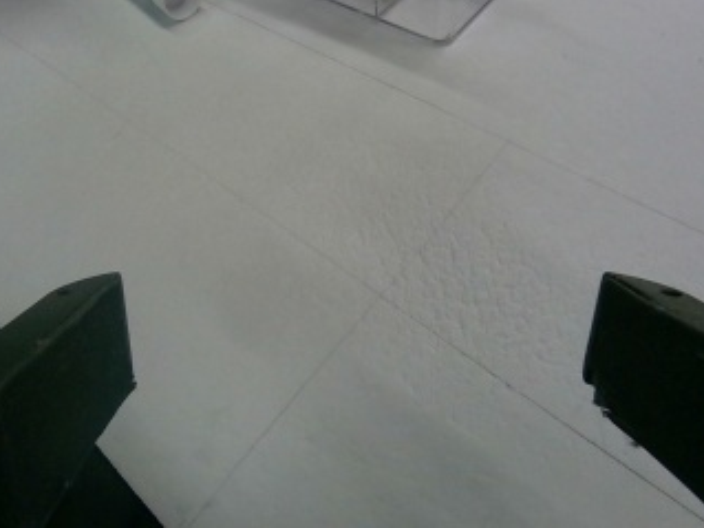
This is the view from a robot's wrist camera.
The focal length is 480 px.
Need depth of the surface at <182, 228> from the camera. [cm]
20.9 cm from the camera.
depth of the surface at <393, 255>
[cm]
Close to 19.5 cm.
Does the camera see the surface at <3, 173> from a shorter distance than the surface at <43, 473>? True or false?
false
Measure how much further back the surface at <521, 29> is relative to the surface at <424, 310>. [cm]
Close to 6.5 cm.
What's the distance from my viewpoint to the surface at <418, 133>? [cm]
Depth: 22.3 cm.
